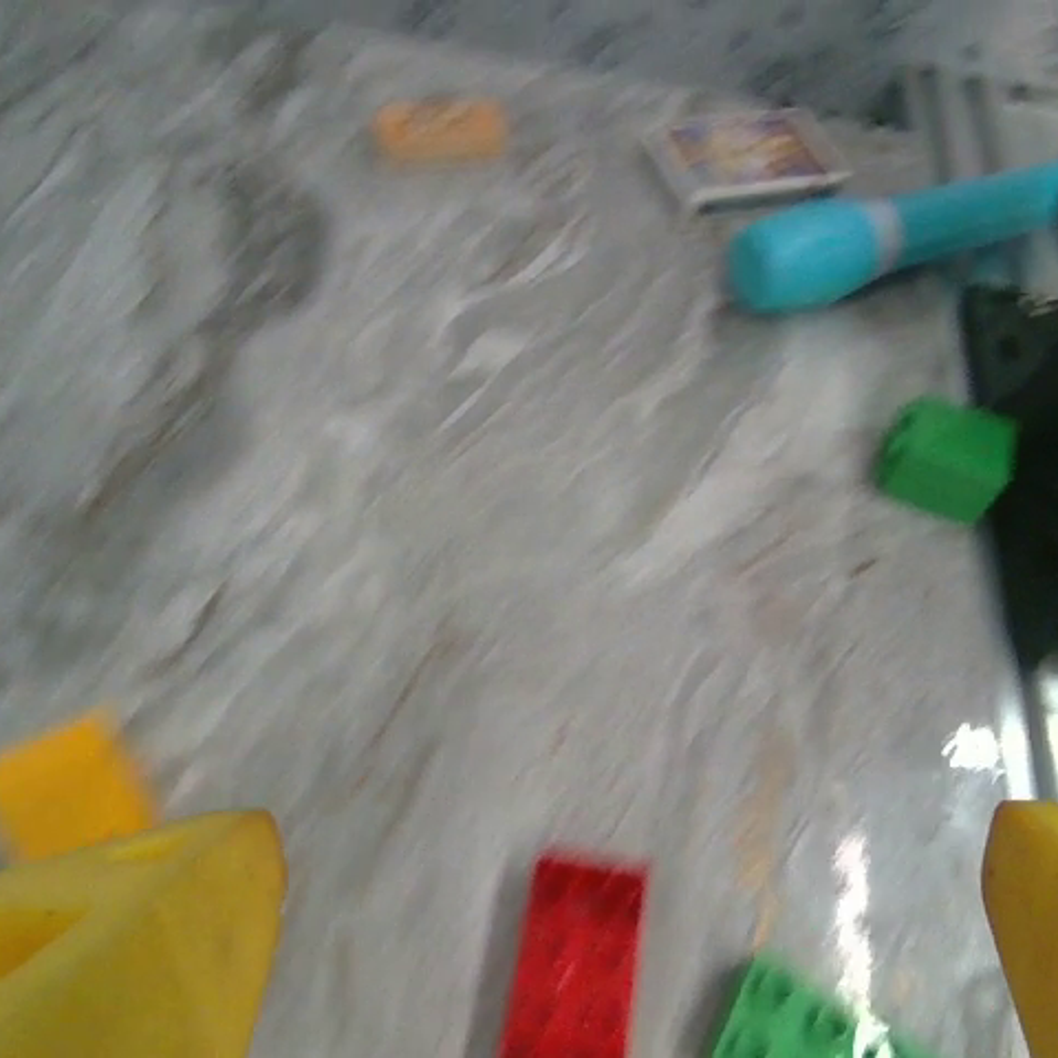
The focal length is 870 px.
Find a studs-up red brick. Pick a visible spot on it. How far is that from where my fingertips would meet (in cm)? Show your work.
Where the fingertips would meet: at (629, 855), depth ≈ 9.3 cm
Studs-up red brick: at (574, 981), depth ≈ 22.2 cm
Forward = object depth - fingertip depth = 22.2 - 9.3 = 12.9 cm
Right of the fingertips ≈ -1.2 cm
Down from the fingertips ≈ 8.2 cm
Total distance = sqrt(forward^2 + right^2 + down^2) = sqrt(12.9^2 + (-1.2)^2 + 8.2^2) = 15.3 cm
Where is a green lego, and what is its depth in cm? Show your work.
Pixel: (946, 452)
Edge pixels: (887, 438), (1009, 478)
Apparent span = sqrt((1009 - 887)^2 + (478 - 438)^2) = 128 px
Physical span ≈ 4.6 cm
Distance = focal length * physical span / apparent span = 870 * 4.6 / 128 = 31.3 cm
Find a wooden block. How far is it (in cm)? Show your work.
Pixel: (426, 131)
Edge pixels: (373, 130), (505, 130)
Apparent span = 505 - 373 = 132 px
Physical span ≈ 6.4 cm
Distance = focal length * physical span / apparent span = 870 * 6.4 / 132 = 42.2 cm
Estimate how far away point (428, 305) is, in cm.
37.5
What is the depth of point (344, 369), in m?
0.35
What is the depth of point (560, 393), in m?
0.36
